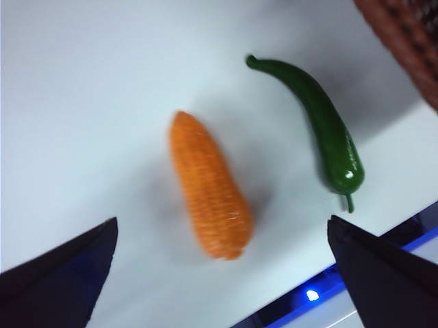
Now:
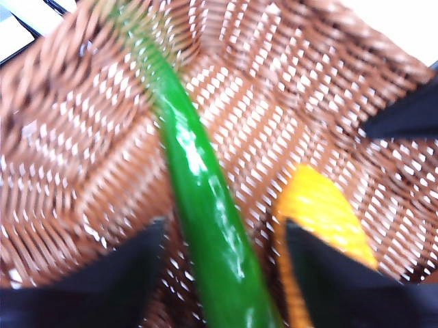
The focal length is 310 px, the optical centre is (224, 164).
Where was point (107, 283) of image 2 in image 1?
on the gripper
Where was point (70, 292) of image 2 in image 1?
on the gripper
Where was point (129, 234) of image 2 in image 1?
on the gripper
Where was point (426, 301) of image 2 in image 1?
on the gripper
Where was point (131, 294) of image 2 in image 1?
on the gripper
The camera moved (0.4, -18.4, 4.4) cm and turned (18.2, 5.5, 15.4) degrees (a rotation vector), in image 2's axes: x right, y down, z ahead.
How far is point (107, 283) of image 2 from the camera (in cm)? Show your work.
Match in image 1: it moves with the camera, so can't triangulate
Depth ~ 9.3 cm
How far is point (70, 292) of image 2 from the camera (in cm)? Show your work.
Match in image 1: it moves with the camera, so can't triangulate
Depth ~ 7.9 cm
